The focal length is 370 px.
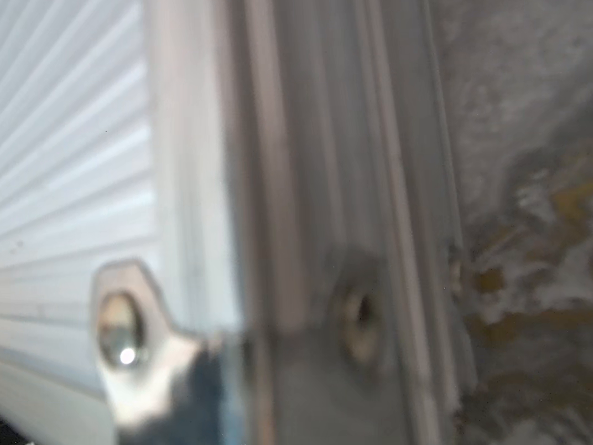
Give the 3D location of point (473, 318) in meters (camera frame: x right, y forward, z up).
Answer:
(0.029, 0.077, -0.016)

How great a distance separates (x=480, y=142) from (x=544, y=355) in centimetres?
3.4

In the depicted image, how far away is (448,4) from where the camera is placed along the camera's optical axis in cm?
8.1

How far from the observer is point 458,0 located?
80 mm

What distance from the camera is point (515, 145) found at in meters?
0.076

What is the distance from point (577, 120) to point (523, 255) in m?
0.020

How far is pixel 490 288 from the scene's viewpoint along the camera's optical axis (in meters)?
0.076

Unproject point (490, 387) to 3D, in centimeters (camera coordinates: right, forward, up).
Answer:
(3.1, 7.6, -2.7)

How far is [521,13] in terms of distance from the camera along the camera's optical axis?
7.5 cm

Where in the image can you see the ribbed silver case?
(19,134)

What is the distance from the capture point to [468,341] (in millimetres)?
77

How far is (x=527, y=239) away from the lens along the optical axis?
2.93 inches

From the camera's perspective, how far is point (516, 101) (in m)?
0.076

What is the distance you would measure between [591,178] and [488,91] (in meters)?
0.019
